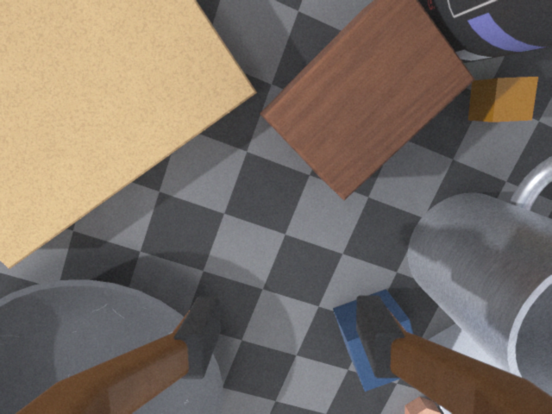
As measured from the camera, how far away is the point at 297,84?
0.140m

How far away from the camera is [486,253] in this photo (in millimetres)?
155

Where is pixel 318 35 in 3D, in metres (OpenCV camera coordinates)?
(0.021, -0.083, 0.178)

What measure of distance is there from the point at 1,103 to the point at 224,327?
0.507ft

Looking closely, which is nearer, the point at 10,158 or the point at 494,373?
the point at 494,373

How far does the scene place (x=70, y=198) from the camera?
0.164 meters

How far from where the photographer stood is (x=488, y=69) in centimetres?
19.0

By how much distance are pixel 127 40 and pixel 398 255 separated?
0.175 metres

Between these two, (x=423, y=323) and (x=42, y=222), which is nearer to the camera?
(x=42, y=222)

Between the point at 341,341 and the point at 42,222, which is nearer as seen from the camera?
the point at 42,222

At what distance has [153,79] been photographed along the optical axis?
6.06 inches

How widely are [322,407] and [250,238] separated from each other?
12.6 cm

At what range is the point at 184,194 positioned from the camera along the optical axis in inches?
7.61

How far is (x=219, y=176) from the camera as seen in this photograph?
0.192 metres

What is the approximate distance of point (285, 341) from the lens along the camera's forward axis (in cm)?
22.3

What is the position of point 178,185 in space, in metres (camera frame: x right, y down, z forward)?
(-0.051, -0.011, 0.192)

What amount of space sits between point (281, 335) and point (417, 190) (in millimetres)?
116
